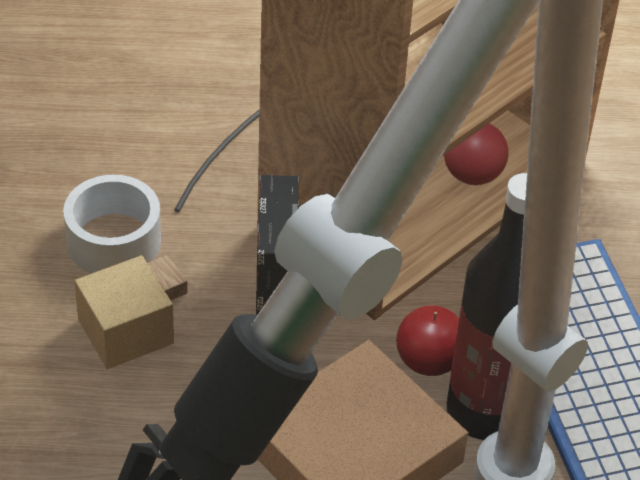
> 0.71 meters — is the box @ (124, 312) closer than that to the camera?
no
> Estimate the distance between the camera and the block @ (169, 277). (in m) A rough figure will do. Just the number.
1.8
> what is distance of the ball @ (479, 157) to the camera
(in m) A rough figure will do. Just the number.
1.8
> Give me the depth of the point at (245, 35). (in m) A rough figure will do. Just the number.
2.0
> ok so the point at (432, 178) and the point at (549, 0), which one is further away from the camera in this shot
point at (432, 178)
